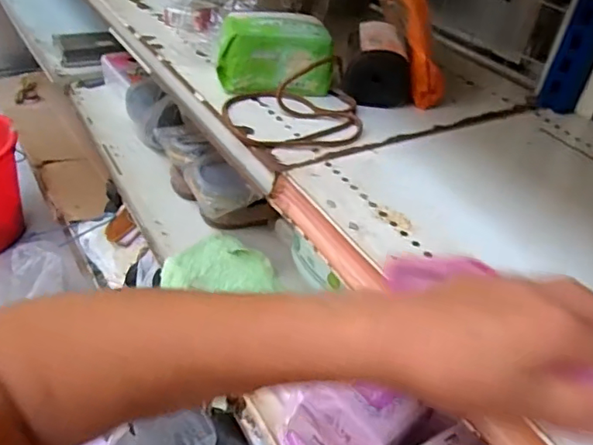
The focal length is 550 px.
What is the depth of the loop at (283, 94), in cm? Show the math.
Edge pixels: (236, 137), (352, 98)
Actual size: about 11.5 cm
Size in the image = sqrt((352 - 236)^2 + (137 - 98)^2) = 122 px
Distance = focal length * actual size / size in the image = 550 * 11.5 / 122 = 51.8 cm
